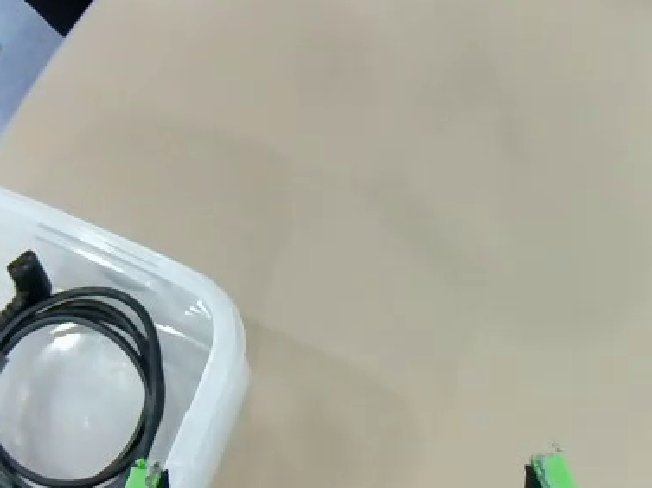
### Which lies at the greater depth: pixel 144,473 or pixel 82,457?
pixel 82,457

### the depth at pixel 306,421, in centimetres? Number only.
38.3

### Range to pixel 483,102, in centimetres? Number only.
44.8

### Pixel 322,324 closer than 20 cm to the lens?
Nope

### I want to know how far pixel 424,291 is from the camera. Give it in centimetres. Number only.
40.3

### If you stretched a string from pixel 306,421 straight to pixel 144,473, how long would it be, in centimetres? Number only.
26.4

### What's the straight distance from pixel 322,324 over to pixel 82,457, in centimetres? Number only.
18.9

